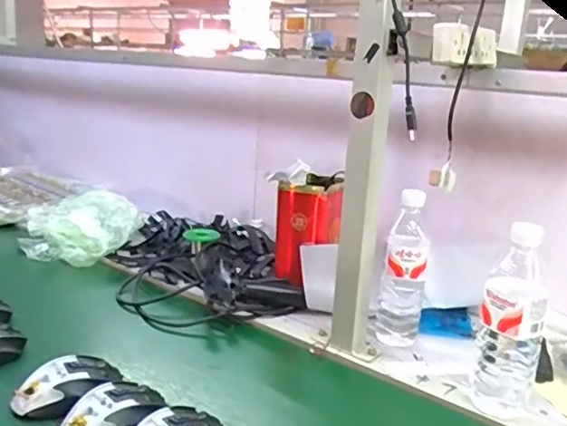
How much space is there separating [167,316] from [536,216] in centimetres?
59.5

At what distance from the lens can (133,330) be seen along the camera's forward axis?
33.74 inches

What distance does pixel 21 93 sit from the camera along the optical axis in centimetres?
162.1

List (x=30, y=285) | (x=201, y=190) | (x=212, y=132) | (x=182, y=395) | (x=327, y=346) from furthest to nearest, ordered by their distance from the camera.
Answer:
(x=201, y=190), (x=212, y=132), (x=30, y=285), (x=327, y=346), (x=182, y=395)

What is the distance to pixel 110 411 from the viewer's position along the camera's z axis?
0.566m

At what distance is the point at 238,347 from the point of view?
2.662ft

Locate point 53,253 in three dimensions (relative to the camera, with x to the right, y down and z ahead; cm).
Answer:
(-44.2, 7.8, 106.7)

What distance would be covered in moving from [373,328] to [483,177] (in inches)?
11.92

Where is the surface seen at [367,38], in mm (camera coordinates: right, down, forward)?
(102, -212, 673)

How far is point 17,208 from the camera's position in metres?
1.240

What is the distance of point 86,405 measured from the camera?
1.891 ft

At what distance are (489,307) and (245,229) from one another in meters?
0.600

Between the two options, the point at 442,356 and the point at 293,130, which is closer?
the point at 442,356

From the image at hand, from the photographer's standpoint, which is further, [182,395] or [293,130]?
[293,130]

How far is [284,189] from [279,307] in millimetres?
193

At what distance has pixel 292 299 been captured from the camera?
0.893m

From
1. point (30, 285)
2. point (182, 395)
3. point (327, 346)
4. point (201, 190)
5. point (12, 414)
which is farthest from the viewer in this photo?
point (201, 190)

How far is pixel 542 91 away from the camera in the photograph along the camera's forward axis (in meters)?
0.815

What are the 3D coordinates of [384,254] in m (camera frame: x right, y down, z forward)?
(0.145, 0.059, 0.797)

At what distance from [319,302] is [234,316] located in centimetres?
14.7

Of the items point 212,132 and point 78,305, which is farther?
point 212,132

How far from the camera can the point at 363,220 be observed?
0.732 metres

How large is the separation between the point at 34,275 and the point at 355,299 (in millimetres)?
653
